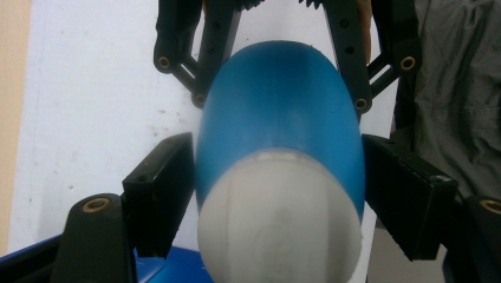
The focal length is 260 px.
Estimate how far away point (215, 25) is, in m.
0.086
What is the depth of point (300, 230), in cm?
4.7
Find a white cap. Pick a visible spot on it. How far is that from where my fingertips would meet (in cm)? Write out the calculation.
Where the fingertips would meet: pixel (272, 158), depth ≈ 11.4 cm
White cap: pixel (280, 235), depth ≈ 4.8 cm
Ahead = object depth - fingertip depth = 4.8 - 11.4 = -6.6 cm
Right of the fingertips ≈ -0.4 cm
Down from the fingertips ≈ 1.0 cm
Total distance = sqrt(ahead^2 + right^2 + down^2) = sqrt((-6.6)^2 + (-0.4)^2 + 1.0^2) = 6.7 cm
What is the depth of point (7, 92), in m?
0.385
